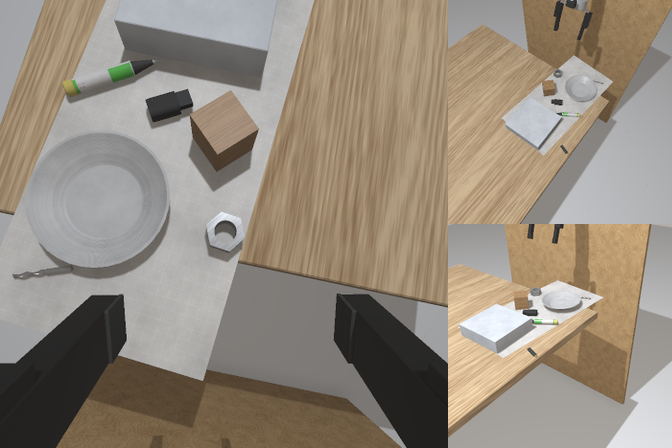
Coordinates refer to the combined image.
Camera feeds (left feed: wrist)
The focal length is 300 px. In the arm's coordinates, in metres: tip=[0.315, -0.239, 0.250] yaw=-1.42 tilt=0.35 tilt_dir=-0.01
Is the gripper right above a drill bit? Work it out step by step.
Drill bit: pixel (45, 271)
Going straight down, the gripper lands at: (218, 293)
Offset right in the image ≈ -0.185 m
Offset up in the image ≈ 0.024 m
Image right, in the arm's axes = (cos(yaw), sin(yaw)) = (cos(-1.42), sin(-1.42)) = (0.150, -0.989)
Image up, in the arm's axes = (-sin(yaw), cos(yaw)) = (0.989, 0.150)
Move = offset right × image right + offset up × image up = -0.185 × (0.150, -0.989) + 0.024 × (0.989, 0.150) = (-0.004, 0.187) m
Target = tip + move = (0.315, -0.239) + (-0.004, 0.187) = (0.311, -0.052) m
Distance to move = √((-0.004)² + 0.187²) = 0.187 m
Lined up (within 0.02 m)? 0.187 ≥ 0.02, so no
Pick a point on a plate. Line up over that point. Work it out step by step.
Plate: pixel (97, 199)
Going straight down, the gripper lands at: (218, 293)
Offset right in the image ≈ -0.137 m
Offset up in the image ≈ 0.106 m
Image right, in the arm's axes = (cos(yaw), sin(yaw)) = (cos(-1.42), sin(-1.42)) = (0.150, -0.989)
Image up, in the arm's axes = (-sin(yaw), cos(yaw)) = (0.989, 0.150)
Move = offset right × image right + offset up × image up = -0.137 × (0.150, -0.989) + 0.106 × (0.989, 0.150) = (0.084, 0.151) m
Target = tip + move = (0.315, -0.239) + (0.084, 0.151) = (0.399, -0.088) m
Distance to move = √(0.084² + 0.151²) = 0.173 m
Lined up already (within 0.02 m)? 0.173 ≥ 0.02, so no
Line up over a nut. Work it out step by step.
Nut: pixel (229, 221)
Going straight down, the gripper lands at: (218, 293)
Offset right in the image ≈ 0.012 m
Offset up in the image ≈ 0.078 m
Image right, in the arm's axes = (cos(yaw), sin(yaw)) = (cos(-1.42), sin(-1.42)) = (0.150, -0.989)
Image up, in the arm's axes = (-sin(yaw), cos(yaw)) = (0.989, 0.150)
Move = offset right × image right + offset up × image up = 0.012 × (0.150, -0.989) + 0.078 × (0.989, 0.150) = (0.079, 0.000) m
Target = tip + move = (0.315, -0.239) + (0.079, 0.000) = (0.394, -0.239) m
Distance to move = √(0.079² + 0.000²) = 0.079 m
Lined up already (within 0.02 m)? 0.079 ≥ 0.02, so no
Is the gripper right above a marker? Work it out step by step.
Marker: pixel (105, 77)
Going straight down, the gripper lands at: (218, 293)
Offset right in the image ≈ -0.132 m
Offset up in the image ≈ 0.249 m
Image right, in the arm's axes = (cos(yaw), sin(yaw)) = (cos(-1.42), sin(-1.42)) = (0.150, -0.989)
Image up, in the arm's axes = (-sin(yaw), cos(yaw)) = (0.989, 0.150)
Move = offset right × image right + offset up × image up = -0.132 × (0.150, -0.989) + 0.249 × (0.989, 0.150) = (0.226, 0.168) m
Target = tip + move = (0.315, -0.239) + (0.226, 0.168) = (0.541, -0.071) m
Distance to move = √(0.226² + 0.168²) = 0.282 m
Lined up (within 0.02 m)? 0.282 ≥ 0.02, so no
